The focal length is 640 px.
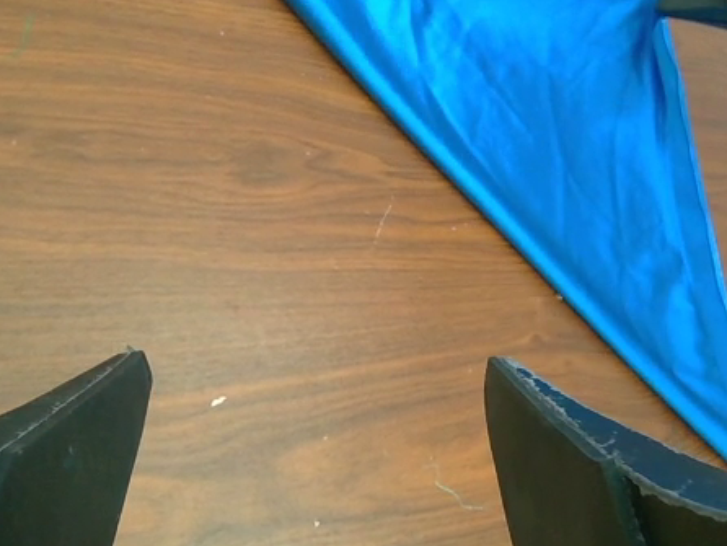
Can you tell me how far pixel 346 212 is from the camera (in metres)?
0.415

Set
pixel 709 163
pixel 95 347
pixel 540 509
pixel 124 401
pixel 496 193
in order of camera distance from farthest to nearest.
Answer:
pixel 709 163 → pixel 496 193 → pixel 95 347 → pixel 124 401 → pixel 540 509

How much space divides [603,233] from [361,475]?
0.296 metres

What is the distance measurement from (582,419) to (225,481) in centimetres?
26.8

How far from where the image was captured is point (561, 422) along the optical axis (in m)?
0.105

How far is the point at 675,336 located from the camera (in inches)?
21.28

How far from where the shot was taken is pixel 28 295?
31.2 centimetres

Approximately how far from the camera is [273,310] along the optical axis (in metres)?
0.373

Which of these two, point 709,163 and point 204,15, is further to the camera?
point 709,163

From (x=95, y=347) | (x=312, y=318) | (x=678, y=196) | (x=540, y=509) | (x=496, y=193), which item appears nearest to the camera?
(x=540, y=509)

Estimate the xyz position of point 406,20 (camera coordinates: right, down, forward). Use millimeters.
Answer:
(33, -192, 481)

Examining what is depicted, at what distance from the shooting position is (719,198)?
630mm

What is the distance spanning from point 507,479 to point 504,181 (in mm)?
383

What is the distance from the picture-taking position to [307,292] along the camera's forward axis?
1.268 ft

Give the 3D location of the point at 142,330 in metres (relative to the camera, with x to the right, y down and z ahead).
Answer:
(-0.118, 0.030, 0.335)

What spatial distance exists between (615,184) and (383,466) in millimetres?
329

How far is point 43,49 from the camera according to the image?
347mm

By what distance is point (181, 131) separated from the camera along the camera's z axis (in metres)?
0.374

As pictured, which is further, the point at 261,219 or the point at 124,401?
the point at 261,219

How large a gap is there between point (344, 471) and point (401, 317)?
0.343 feet

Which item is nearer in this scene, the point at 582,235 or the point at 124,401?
the point at 124,401

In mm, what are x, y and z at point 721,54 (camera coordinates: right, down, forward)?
(397, -243, 706)

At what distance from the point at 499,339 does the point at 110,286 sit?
0.857 feet
